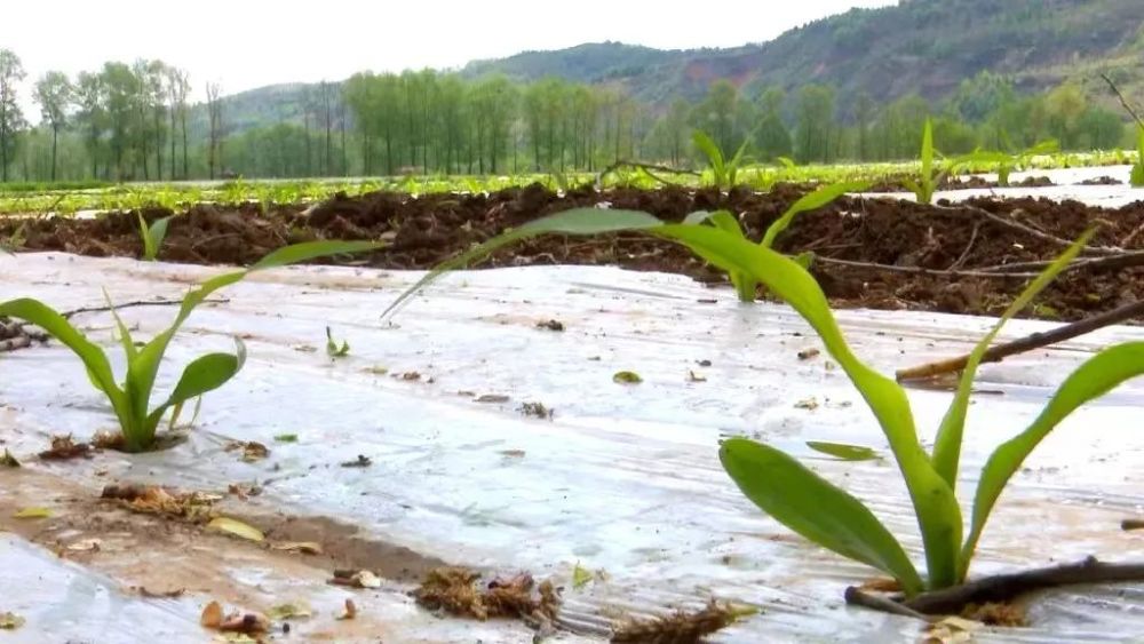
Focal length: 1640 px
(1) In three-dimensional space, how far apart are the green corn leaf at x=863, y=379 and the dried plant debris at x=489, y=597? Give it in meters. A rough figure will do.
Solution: Approx. 0.18 meters
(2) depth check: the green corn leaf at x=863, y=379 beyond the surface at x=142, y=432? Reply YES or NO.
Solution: NO
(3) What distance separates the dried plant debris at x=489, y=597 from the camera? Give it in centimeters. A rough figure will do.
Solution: Approx. 67 centimeters
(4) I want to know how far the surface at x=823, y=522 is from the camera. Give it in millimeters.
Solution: Approx. 670 millimeters
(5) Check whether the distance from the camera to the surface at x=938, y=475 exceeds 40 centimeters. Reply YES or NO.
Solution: YES
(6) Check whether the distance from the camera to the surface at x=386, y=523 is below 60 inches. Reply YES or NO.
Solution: YES
